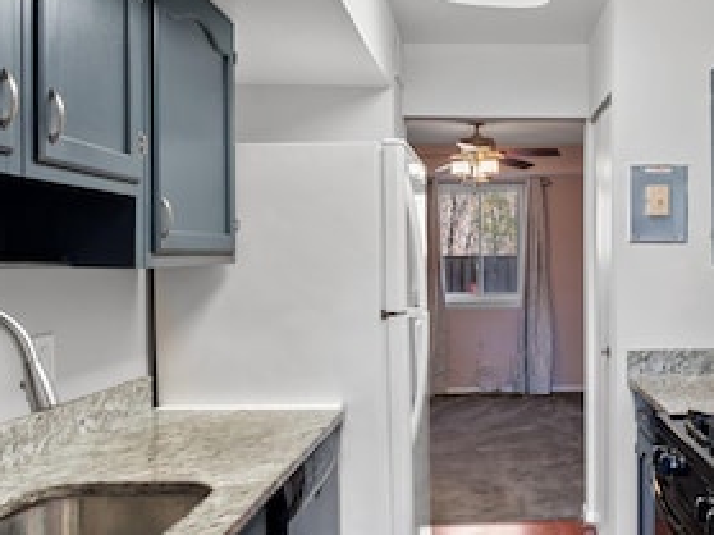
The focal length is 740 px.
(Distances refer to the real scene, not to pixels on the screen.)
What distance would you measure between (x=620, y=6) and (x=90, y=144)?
7.20 feet

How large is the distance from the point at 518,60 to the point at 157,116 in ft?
7.59

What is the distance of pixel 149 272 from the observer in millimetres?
2517

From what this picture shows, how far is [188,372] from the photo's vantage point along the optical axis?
2.49 metres

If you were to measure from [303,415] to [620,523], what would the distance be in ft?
4.67

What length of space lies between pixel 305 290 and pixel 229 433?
52 centimetres

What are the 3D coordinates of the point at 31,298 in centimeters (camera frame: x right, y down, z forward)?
(-73, 7, 194)

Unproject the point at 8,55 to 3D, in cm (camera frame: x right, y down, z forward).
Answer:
(-54, -34, 136)

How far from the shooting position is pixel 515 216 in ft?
22.9

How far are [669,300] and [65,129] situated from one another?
224 centimetres

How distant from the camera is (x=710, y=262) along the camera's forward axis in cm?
278

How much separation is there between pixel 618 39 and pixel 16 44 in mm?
2275

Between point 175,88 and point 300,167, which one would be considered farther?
point 300,167

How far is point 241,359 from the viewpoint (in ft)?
8.11

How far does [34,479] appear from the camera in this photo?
1763 mm

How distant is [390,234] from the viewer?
7.94ft

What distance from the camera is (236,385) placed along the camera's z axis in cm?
247

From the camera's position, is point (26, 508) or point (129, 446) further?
point (129, 446)

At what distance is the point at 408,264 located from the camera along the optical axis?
257cm

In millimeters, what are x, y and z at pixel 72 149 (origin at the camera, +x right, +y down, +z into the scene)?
(-505, -218, 1532)

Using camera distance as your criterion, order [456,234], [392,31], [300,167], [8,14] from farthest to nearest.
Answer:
[456,234] > [392,31] > [300,167] > [8,14]

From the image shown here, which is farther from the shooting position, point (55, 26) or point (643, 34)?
point (643, 34)

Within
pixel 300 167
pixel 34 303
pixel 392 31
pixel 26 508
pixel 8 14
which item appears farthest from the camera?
pixel 392 31
